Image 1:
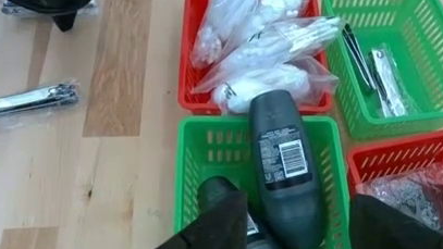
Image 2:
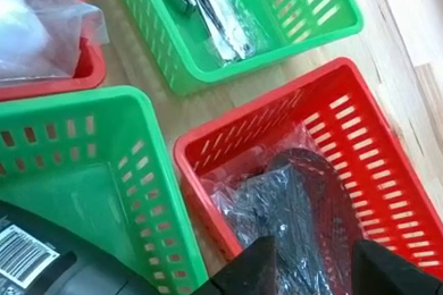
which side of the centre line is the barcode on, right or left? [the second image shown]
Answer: Left
